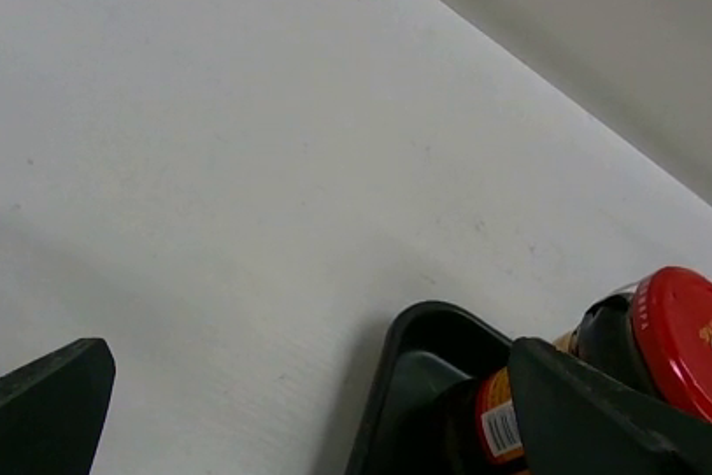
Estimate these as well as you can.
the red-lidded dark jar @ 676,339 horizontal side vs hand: Right.
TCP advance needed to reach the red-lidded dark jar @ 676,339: 4.1 cm.
